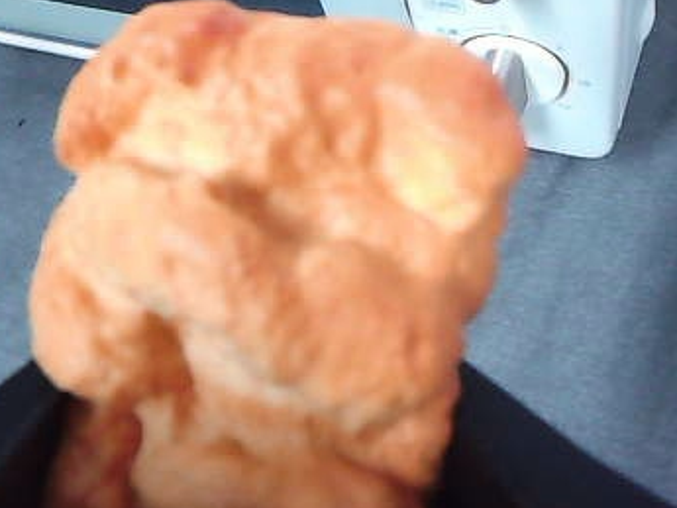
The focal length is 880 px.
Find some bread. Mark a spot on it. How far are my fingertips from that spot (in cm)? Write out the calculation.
Where the fingertips would meet: pixel (248, 350), depth: about 12.3 cm
Bread: pixel (265, 261), depth: about 8.0 cm
Forward = object depth - fingertip depth = 8.0 - 12.3 = -4.3 cm
Right of the fingertips: about 0.1 cm
Down from the fingertips: about -1.8 cm
Straight-line distance = sqrt(forward^2 + right^2 + down^2) = sqrt((-4.3)^2 + 0.1^2 + (-1.8)^2) = 4.7 cm
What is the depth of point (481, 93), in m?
0.087
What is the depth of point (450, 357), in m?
0.086
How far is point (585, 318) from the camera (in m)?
0.322
